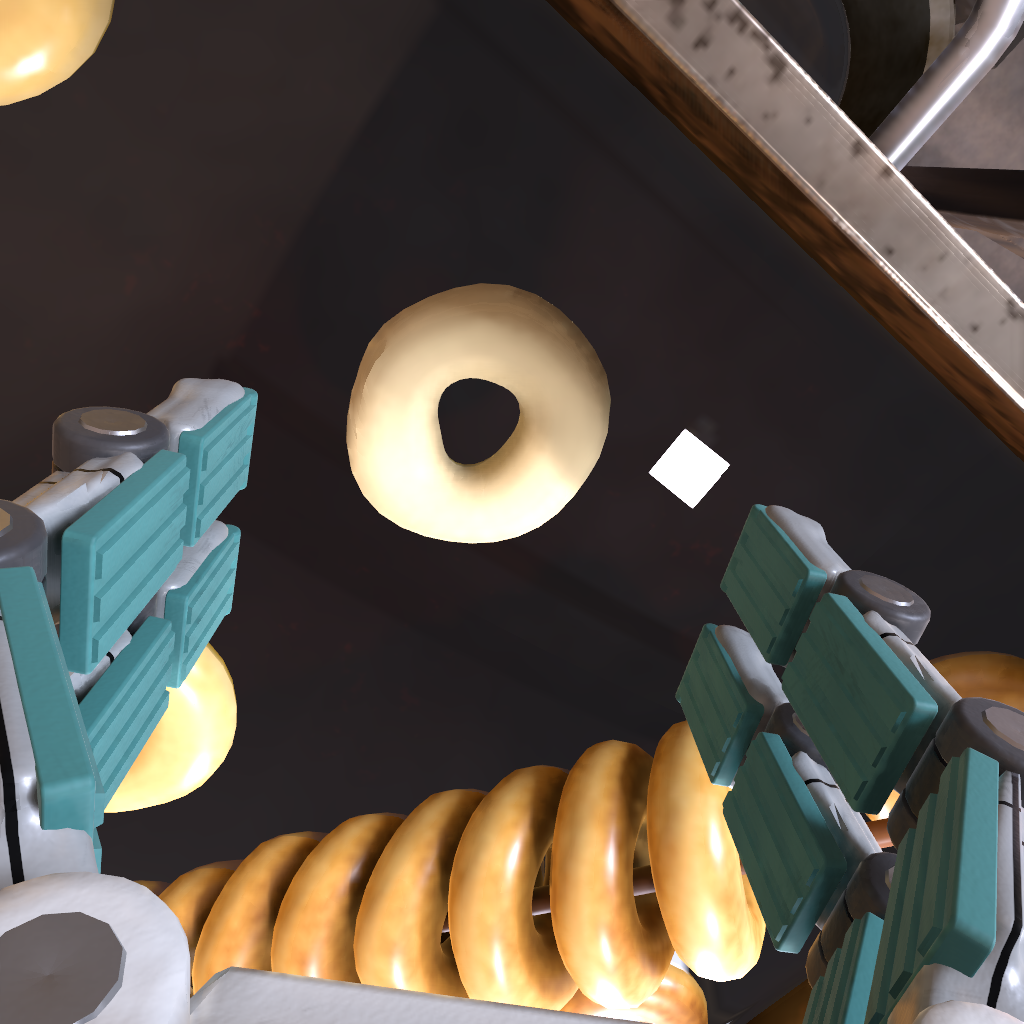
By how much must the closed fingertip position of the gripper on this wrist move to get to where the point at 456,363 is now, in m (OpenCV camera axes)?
(-0.009, -0.051, 0.052)

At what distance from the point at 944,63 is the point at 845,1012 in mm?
166

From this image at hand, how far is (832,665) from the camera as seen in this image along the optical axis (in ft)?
0.389

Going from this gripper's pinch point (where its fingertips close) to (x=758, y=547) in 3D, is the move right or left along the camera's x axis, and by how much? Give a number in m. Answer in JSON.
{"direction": "right", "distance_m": 0.051}

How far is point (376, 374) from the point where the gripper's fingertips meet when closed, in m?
0.077

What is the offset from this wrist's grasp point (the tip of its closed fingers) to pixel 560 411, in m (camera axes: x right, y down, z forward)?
(0.017, -0.040, 0.058)

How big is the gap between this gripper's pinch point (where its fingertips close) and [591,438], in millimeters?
75

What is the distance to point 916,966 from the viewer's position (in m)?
0.071

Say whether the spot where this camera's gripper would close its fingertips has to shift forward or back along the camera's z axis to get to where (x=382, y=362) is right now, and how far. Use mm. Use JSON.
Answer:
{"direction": "forward", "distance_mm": 52}

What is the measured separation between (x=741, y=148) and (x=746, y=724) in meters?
0.112

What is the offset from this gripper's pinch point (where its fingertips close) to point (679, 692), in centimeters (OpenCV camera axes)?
(4.1, 2.5, 2.2)

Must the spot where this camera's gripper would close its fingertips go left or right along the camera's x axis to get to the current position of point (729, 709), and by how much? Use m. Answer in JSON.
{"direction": "right", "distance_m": 0.045}

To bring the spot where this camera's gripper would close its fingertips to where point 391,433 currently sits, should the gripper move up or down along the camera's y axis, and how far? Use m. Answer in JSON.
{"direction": "up", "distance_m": 0.034}

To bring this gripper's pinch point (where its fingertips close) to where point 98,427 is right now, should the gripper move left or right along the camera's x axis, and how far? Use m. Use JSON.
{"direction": "left", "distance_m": 0.052}

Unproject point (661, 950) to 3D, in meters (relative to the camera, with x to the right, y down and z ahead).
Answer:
(0.047, 0.137, 0.249)

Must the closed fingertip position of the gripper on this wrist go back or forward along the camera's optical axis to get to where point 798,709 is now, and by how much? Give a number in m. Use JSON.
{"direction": "back", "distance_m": 0.023}

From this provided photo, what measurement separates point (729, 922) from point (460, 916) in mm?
78

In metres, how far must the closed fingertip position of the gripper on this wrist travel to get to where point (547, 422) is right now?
0.072

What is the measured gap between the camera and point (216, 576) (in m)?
0.142

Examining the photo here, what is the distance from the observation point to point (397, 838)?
0.841ft
